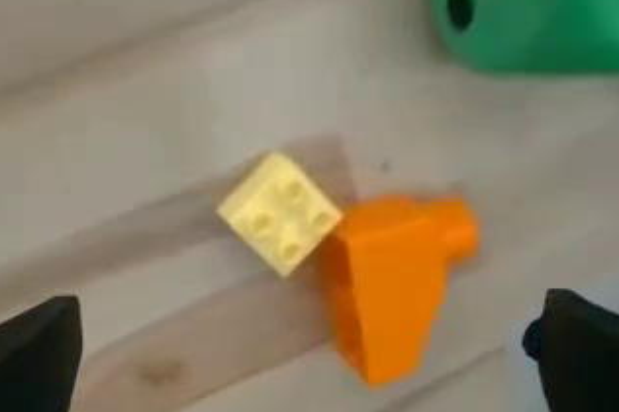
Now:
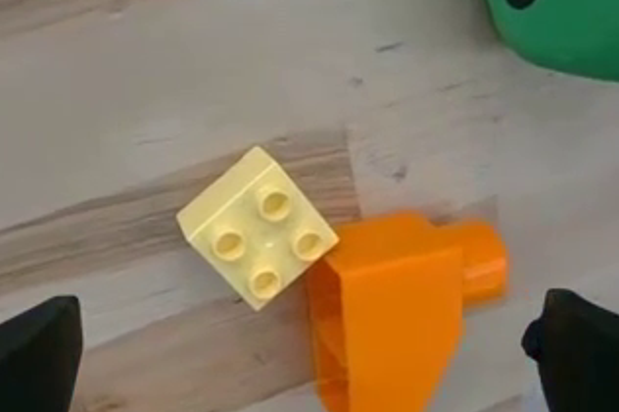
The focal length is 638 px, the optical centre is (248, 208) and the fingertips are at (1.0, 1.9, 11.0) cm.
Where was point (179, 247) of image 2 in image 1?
[224, 234]
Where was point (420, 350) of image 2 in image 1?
[413, 298]
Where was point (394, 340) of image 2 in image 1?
[393, 291]
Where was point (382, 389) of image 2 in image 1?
[388, 336]
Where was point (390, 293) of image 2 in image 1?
[387, 254]
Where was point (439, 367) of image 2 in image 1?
[430, 312]
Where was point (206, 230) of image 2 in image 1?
[243, 214]
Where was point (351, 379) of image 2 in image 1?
[363, 330]
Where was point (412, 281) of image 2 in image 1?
[401, 243]
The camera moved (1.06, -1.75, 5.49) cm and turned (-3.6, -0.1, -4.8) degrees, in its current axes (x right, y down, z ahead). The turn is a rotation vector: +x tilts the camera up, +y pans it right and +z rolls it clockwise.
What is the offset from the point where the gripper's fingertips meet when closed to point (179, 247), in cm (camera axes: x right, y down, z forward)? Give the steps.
Same point in image 1: (224, 234)
Lens distortion: small
Without the rotation = (224, 234) rotated by (3.6, 0.1, 4.8) degrees = (225, 192)
Shift in y = 192 − 247 = -55 px
Pixels from centre = 192 − 208 = -16 px
Depth = (focal length × move down − pixels from centre × move ahead) / shift = (638 × (-1.75) − (-16) × 5.49) / (-55) = (-1116.5 − (-87.84)) / (-55) = -1028.66 / (-55) = 18.7 cm
Right of the camera = (x − centre x) × depth / focal length = (179 − 248) × 18.7 / 638 = -2.0 cm
Down from the camera = (y − centre y) × depth / focal length = (247 − 208) × 18.7 / 638 = 1.1 cm
From the fingertips = (right, down, depth) − fingertips = (-2.0, 1.1, 18.7) − (1.0, 1.9, 11.0) = (-3.0, -0.8, 7.7) cm
If I closed now, would that point be between the fingertips? no
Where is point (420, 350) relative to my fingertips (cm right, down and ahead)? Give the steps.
Same point in image 1: (413, 298)
Lens distortion: small
Without the rotation = (413, 298) rotated by (3.6, 0.1, 4.8) degrees = (407, 271)
Shift in y = 271 − 350 = -79 px
Pixels from centre = 271 − 208 = 63 px
Depth = (focal length × move down − pixels from centre × move ahead) / shift = (638 × (-1.75) − 63 × 5.49) / (-79) = (-1116.5 − 345.87) / (-79) = -1462.37 / (-79) = 18.5 cm
Right of the camera = (x − centre x) × depth / focal length = (420 − 248) × 18.5 / 638 = 5.0 cm
Down from the camera = (y − centre y) × depth / focal length = (350 − 208) × 18.5 / 638 = 4.1 cm
From the fingertips = (right, down, depth) − fingertips = (5.0, 4.1, 18.5) − (1.0, 1.9, 11.0) = (4.0, 2.2, 7.5) cm
If I closed now, would that point be between the fingertips? no
